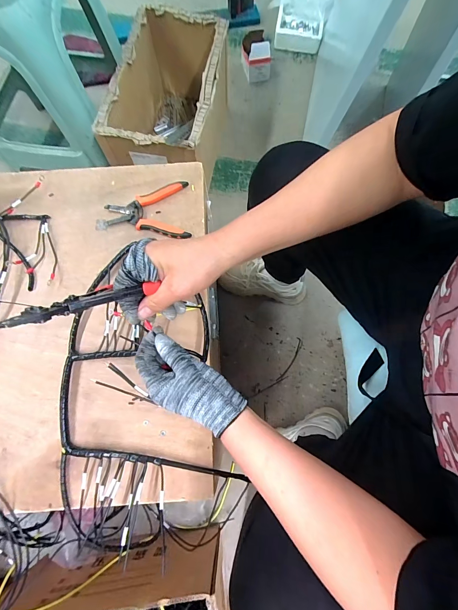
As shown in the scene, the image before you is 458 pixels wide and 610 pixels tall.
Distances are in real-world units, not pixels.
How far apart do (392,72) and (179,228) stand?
1.110 metres

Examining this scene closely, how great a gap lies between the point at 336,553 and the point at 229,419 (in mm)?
138

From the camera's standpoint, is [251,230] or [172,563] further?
[172,563]

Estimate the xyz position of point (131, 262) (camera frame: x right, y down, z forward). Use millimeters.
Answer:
(-97, -42, 291)

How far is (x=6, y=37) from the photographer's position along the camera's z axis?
0.568m

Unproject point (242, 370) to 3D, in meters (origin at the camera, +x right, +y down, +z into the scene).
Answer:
(0.038, 0.174, 0.752)

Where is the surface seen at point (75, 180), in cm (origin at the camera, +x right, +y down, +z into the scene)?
(-30.5, -25.0, 59.1)

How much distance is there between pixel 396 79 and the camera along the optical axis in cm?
104.9

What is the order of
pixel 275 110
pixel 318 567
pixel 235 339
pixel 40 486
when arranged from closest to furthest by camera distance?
1. pixel 318 567
2. pixel 40 486
3. pixel 235 339
4. pixel 275 110

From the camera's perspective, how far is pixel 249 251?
12.14 inches

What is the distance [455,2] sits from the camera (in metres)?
0.863

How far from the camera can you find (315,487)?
0.841 feet

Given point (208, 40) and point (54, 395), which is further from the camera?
point (208, 40)

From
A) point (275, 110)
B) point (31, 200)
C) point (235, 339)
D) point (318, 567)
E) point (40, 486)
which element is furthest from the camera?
point (275, 110)

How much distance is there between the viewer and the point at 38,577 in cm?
53.5

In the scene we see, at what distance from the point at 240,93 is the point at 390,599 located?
1.275 m

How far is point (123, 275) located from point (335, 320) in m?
0.634

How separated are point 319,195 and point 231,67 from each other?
3.446ft

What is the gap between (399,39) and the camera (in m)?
0.935

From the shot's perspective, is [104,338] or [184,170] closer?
[104,338]

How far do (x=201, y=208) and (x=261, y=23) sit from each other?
1195 mm

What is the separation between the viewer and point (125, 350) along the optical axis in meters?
0.479

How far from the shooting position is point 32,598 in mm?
483
